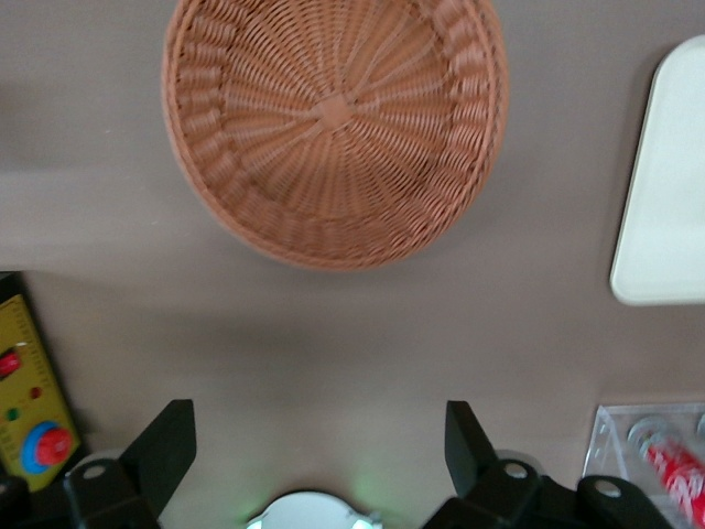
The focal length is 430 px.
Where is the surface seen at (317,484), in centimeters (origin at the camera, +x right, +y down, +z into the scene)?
(-5.5, 31.3, 62.2)

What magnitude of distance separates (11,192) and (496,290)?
54.2 centimetres

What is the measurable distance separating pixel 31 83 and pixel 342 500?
0.64 meters

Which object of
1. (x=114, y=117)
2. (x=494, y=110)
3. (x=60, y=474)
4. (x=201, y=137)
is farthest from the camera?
(x=60, y=474)

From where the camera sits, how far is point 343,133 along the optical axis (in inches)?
16.54

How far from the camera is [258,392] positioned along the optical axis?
21.95 inches

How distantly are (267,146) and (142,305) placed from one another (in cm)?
24.9

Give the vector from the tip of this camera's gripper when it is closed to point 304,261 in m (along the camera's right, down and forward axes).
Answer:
(-0.038, -0.061, 0.259)

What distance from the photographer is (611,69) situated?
39.6 cm

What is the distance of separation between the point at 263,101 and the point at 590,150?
0.33 m

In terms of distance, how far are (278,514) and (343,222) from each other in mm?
436

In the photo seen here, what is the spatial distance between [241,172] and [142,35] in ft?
0.49

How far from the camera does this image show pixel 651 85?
15.76 inches

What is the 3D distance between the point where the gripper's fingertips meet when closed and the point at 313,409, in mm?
427

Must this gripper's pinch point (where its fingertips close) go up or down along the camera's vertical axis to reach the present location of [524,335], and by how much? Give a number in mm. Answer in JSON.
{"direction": "down", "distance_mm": 26}

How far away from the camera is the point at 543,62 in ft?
1.29

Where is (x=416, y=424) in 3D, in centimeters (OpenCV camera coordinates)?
(8.2, 20.8, 57.4)

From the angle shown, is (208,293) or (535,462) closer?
(208,293)

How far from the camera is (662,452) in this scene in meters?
0.51

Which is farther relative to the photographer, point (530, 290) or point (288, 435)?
point (288, 435)

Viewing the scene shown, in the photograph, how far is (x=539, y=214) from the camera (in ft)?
1.49

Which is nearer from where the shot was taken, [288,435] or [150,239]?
[150,239]

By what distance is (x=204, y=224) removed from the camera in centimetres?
46.6

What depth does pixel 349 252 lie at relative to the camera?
1.397 feet

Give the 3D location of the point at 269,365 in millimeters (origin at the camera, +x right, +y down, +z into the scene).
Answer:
(-109, 120, 539)

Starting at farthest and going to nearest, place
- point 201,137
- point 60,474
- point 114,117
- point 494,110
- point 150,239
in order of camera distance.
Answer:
1. point 60,474
2. point 150,239
3. point 114,117
4. point 201,137
5. point 494,110

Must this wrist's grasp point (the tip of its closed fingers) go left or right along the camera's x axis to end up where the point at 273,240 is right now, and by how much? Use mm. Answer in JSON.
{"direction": "left", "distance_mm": 69}
